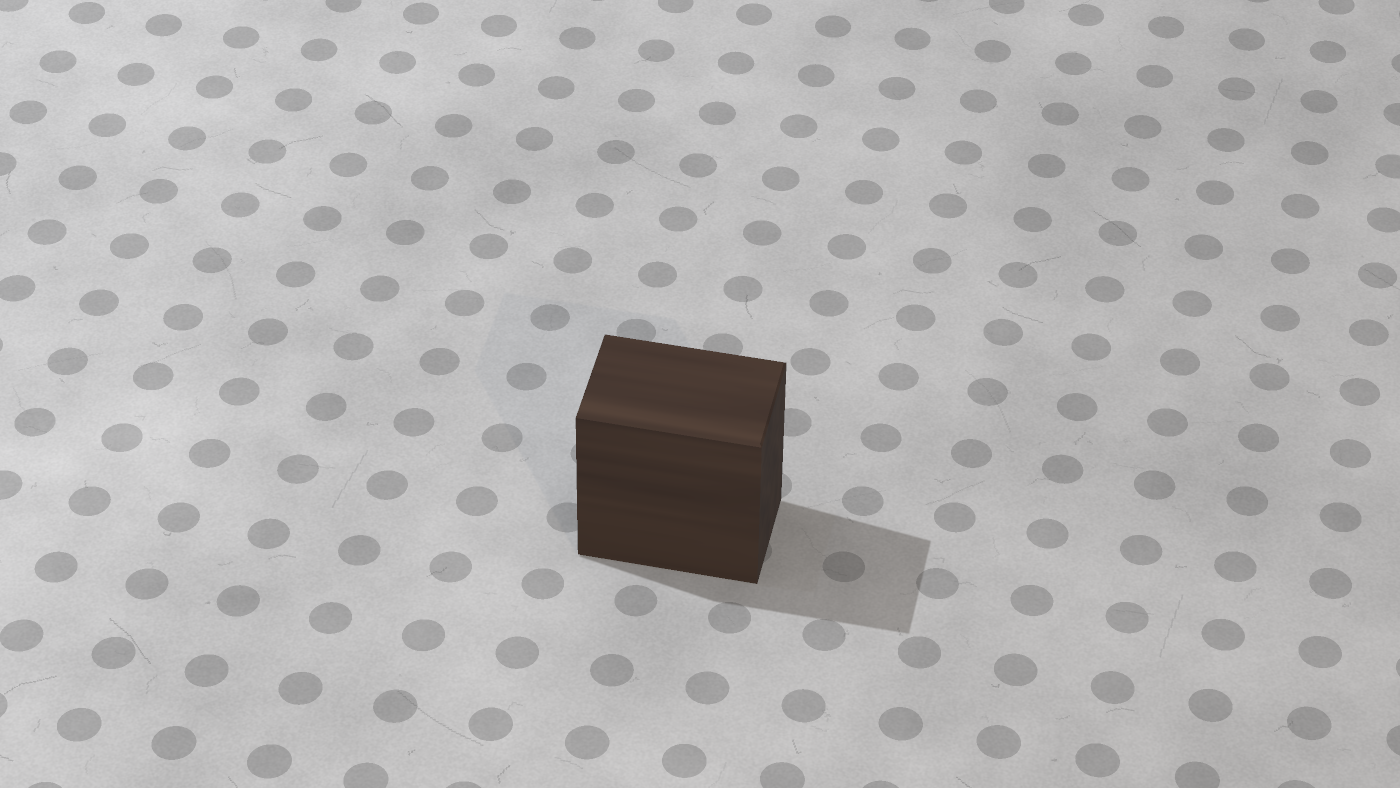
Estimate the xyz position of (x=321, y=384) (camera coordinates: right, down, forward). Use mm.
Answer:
(-91, -2, 867)

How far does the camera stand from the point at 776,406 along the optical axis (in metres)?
0.805

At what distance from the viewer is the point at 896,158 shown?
0.931m

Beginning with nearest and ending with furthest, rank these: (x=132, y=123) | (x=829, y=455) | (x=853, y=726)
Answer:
1. (x=853, y=726)
2. (x=829, y=455)
3. (x=132, y=123)

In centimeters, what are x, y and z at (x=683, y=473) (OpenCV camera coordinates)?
(-0.4, 1.8, 80.1)

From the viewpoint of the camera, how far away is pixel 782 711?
79.3 cm

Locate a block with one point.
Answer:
(680,458)

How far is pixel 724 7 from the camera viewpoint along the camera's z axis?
976mm

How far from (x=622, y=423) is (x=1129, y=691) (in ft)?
0.416

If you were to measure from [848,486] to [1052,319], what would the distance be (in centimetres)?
7.8

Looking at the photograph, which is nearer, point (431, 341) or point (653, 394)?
point (653, 394)

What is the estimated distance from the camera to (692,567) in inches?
32.34

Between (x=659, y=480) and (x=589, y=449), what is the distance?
0.67 inches

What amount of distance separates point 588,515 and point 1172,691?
5.37 inches

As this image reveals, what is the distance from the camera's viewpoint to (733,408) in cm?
79.9

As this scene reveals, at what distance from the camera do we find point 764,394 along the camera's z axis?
802mm

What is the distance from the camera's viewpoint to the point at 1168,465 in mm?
851
